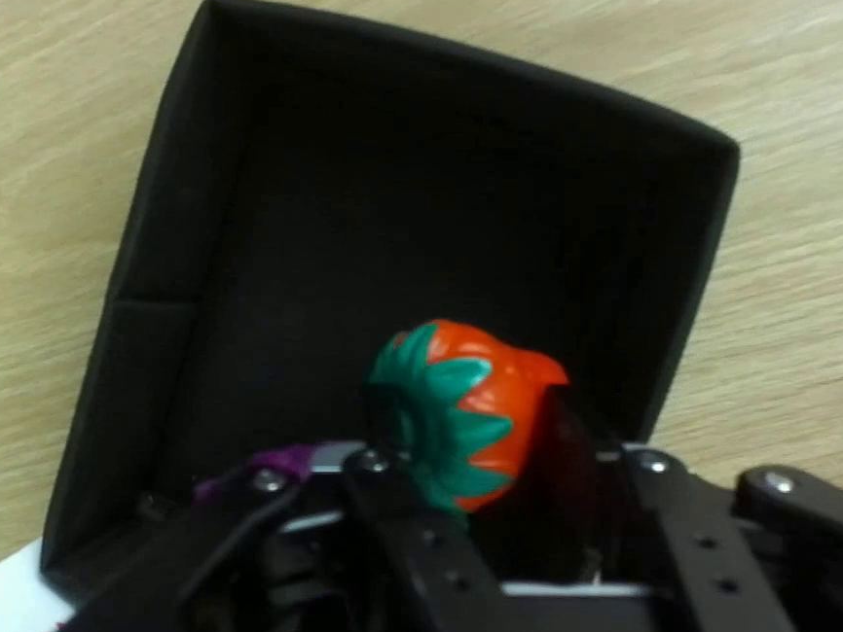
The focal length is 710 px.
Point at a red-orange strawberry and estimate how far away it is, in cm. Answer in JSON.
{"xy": [484, 381], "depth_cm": 15.1}
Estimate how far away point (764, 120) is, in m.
0.21
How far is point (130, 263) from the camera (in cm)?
18.2
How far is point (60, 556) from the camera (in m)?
0.20
